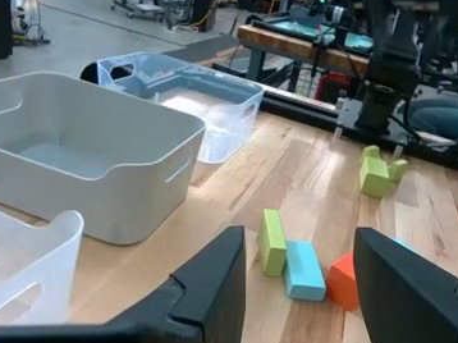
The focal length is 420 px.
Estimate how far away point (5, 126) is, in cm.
40.0
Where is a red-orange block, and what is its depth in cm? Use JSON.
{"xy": [342, 288], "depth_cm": 33.7}
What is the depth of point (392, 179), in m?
0.595
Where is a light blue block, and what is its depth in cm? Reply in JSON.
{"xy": [302, 269], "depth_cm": 34.9}
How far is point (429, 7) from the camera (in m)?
0.525
